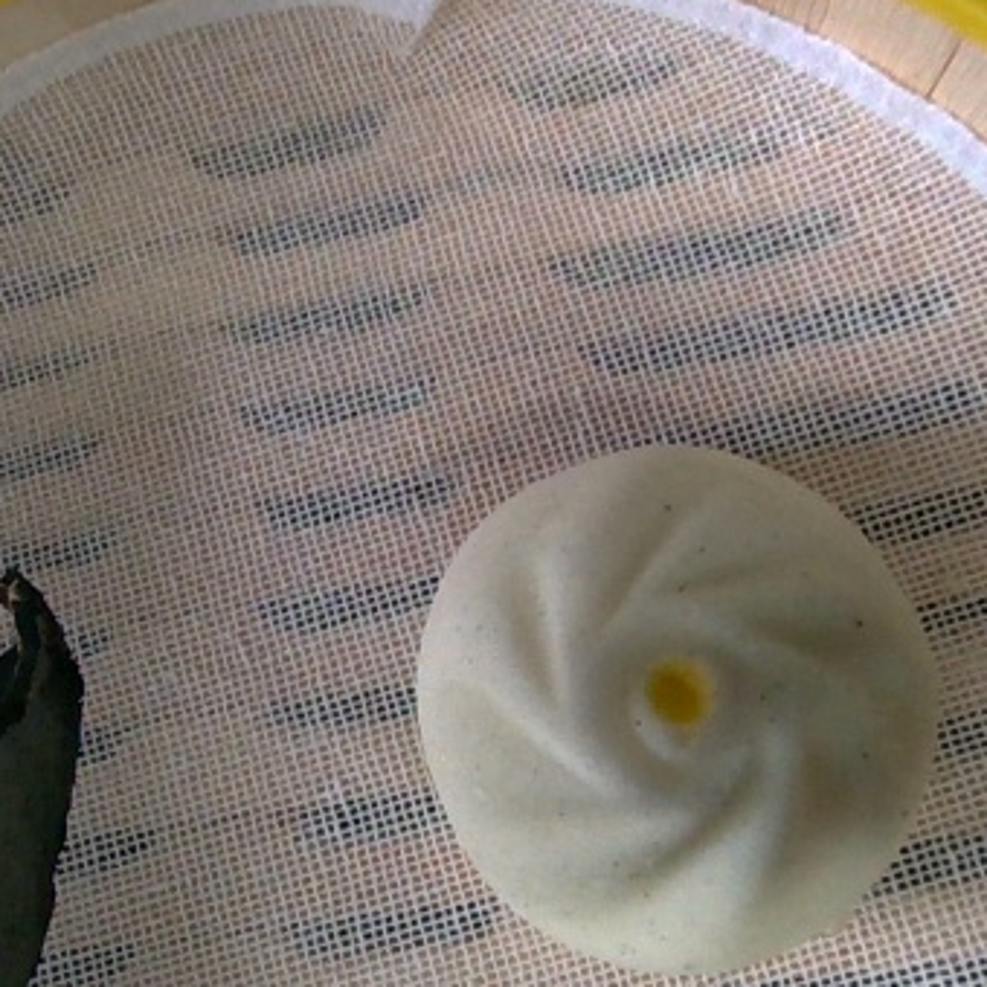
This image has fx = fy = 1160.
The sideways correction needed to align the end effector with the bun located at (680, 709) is 0.015 metres right.
